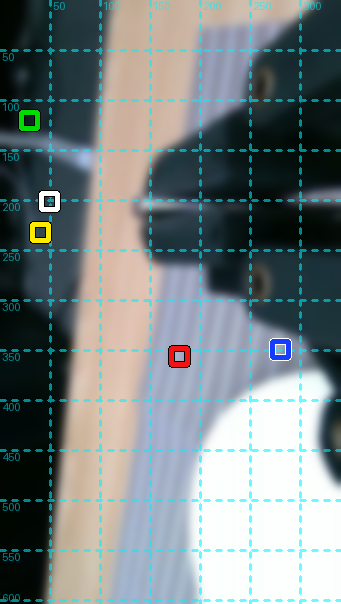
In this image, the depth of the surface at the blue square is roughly 227 millimeters.
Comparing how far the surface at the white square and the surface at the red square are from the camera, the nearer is the surface at the red square.
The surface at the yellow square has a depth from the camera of 1759 millimeters.
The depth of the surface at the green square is 1714 millimeters.
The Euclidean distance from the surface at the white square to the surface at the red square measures 1508 millimeters.
